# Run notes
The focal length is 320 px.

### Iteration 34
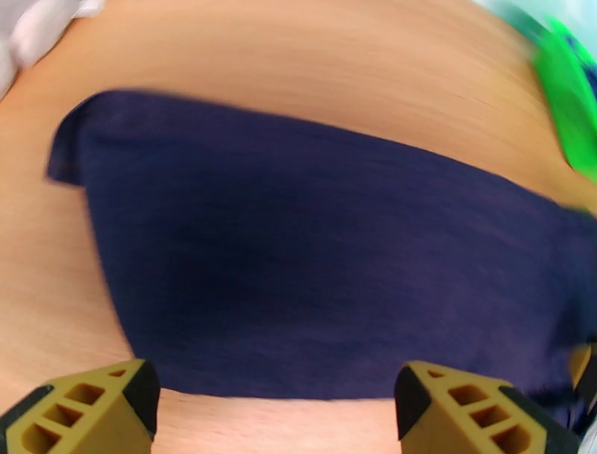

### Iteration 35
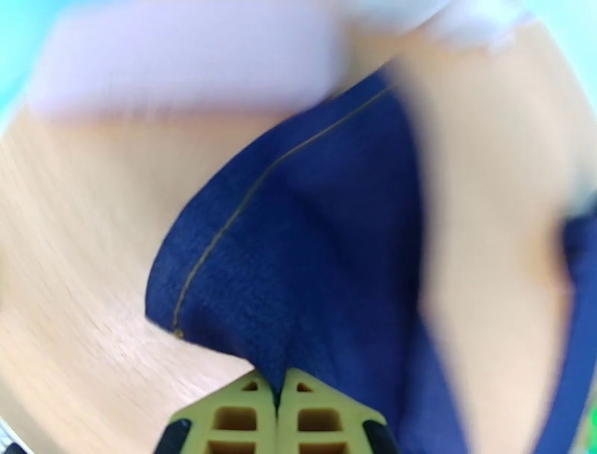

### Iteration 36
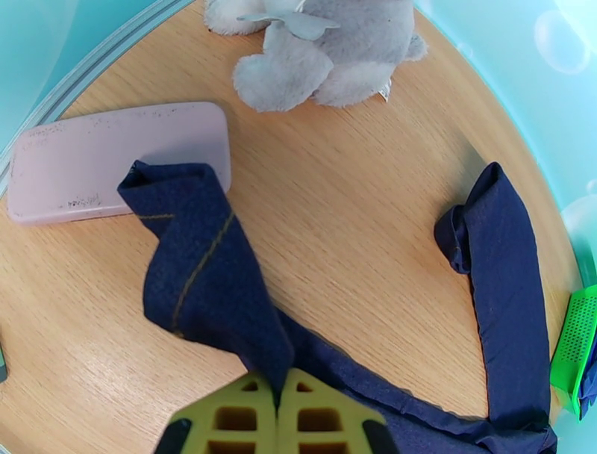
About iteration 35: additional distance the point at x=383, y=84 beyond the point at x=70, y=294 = 2.2 cm
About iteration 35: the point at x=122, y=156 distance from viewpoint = 14.3 cm
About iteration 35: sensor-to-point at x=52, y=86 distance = 11.1 cm
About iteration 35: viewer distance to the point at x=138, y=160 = 14.4 cm
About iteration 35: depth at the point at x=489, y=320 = 16.9 cm
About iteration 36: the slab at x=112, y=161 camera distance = 16.8 cm
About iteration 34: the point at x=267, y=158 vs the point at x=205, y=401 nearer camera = the point at x=205, y=401
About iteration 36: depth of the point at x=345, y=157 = 24.9 cm
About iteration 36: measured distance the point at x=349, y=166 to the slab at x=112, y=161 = 18.0 cm
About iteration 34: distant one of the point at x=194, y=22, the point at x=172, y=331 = the point at x=194, y=22
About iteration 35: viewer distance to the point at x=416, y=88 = 16.4 cm
